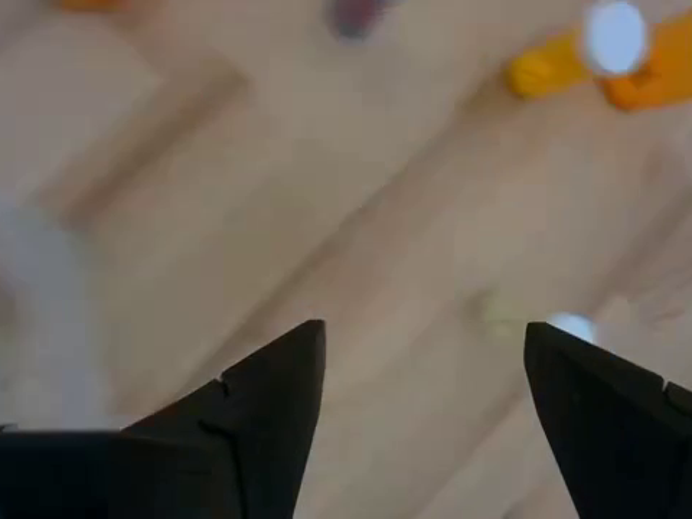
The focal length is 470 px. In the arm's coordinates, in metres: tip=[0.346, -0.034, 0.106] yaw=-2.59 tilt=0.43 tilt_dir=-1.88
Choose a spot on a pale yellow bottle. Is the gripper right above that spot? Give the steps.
Pale yellow bottle: at (601, 49)
Going straight down, the gripper lands at: (328, 286)
Offset right in the image ≈ 0.094 m
Offset up in the image ≈ 0.097 m
Image right, in the arm's axes = (cos(yaw), sin(yaw)) = (cos(-2.59), sin(-2.59)) = (-0.852, -0.524)
Image up, in the arm's axes = (-sin(yaw), cos(yaw)) = (0.524, -0.852)
Move = offset right × image right + offset up × image up = 0.094 × (-0.852, -0.524) + 0.097 × (0.524, -0.852) = (-0.029, -0.132) m
New position = tip + move = (0.346, -0.034) + (-0.029, -0.132) = (0.317, -0.166) m
Length of the move = √((-0.029)² + (-0.132)²) = 0.135 m
Lined up (within 0.02 m)? 0.135 ≥ 0.02, so no
